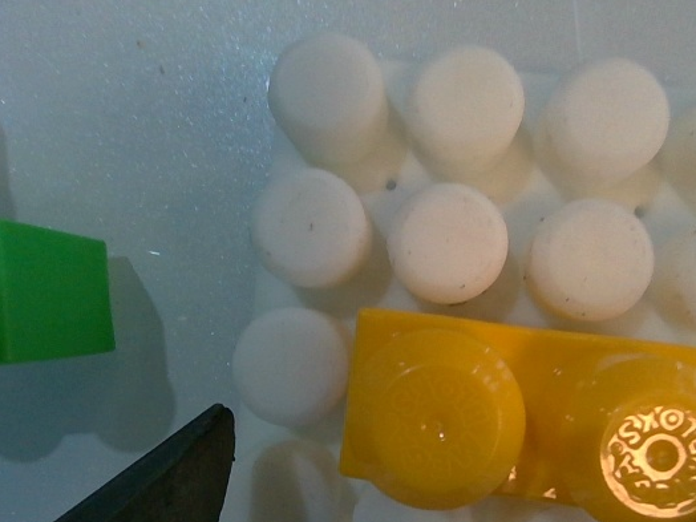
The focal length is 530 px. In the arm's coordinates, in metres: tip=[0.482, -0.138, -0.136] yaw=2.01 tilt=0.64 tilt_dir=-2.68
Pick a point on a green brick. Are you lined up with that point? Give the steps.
Green brick: at (37, 290)
Going straight down, the gripper lands at: (446, 426)
Gap right in the image ≈ -0.092 m
Gap up in the image ≈ 0.027 m
Image right, in the arm's axes = (cos(yaw), sin(yaw)) = (cos(2.01), sin(2.01)) = (-0.425, 0.905)
Image up, in the arm's axes = (-sin(yaw), cos(yaw)) = (-0.905, -0.425)
Move = gap right × image right + gap up × image up = -0.092 × (-0.425, 0.905) + 0.027 × (-0.905, -0.425) = (0.015, -0.095) m
Target = tip + move = (0.482, -0.138) + (0.015, -0.095) = (0.497, -0.233) m
Length of the move = √(0.015² + (-0.095)²) = 0.096 m
Lined up (within 0.02 m)? 0.096 ≥ 0.02, so no
